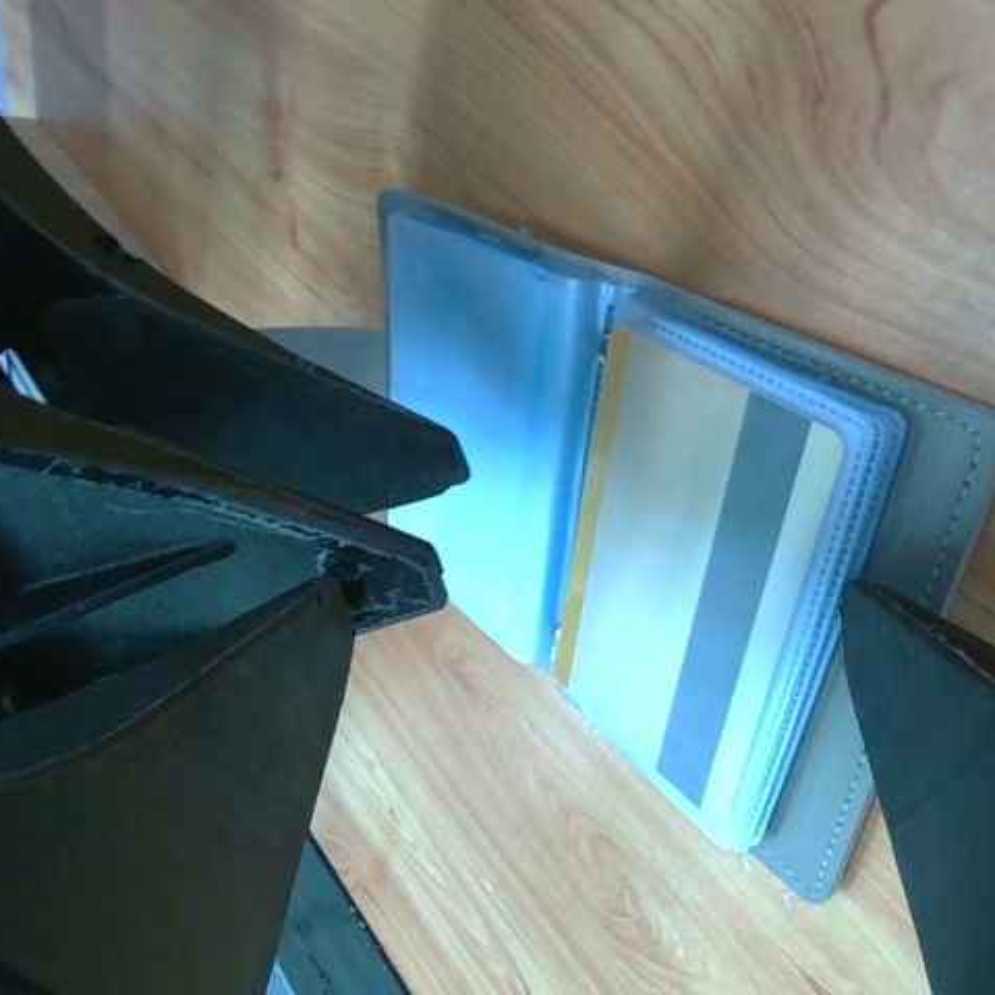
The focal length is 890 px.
(1) How far to the side of the end effector does the grey card holder near (x=502, y=301) lie? Report lengths in millimeters. Tell me briefly.
Solution: My estimate is 16 millimeters to the left.
(2) Along the approach axis only, how far from the fingertips to the grey card holder near (x=502, y=301)? Report lengths in millimeters. Tell me briefly.
Solution: That'd be 69 millimeters.
